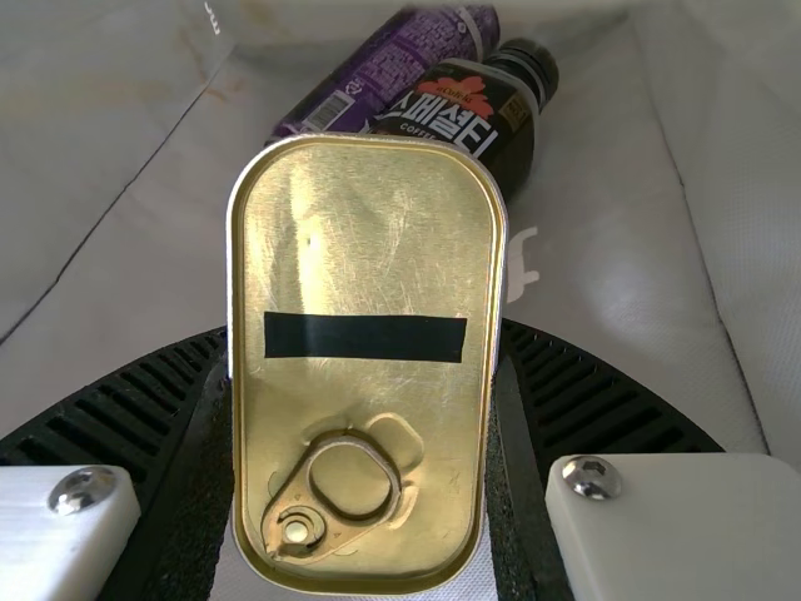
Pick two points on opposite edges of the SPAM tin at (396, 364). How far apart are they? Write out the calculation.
Actual size ≈ 5.3 cm
Opposite edges: (228, 364), (494, 364)
Size in pixels = 494 - 228 = 266 px
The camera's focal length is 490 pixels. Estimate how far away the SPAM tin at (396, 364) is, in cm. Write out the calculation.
Depth = focal length · actual size / size in pixels = 490 · 5.3 / 266 = 9.8 cm
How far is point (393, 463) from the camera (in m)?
0.100
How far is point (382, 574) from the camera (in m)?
0.102
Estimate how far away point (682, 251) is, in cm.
23.9
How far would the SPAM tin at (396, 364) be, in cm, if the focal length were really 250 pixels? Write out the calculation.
Depth = focal length · actual size / size in pixels = 250 · 5.3 / 266 = 5.0 cm
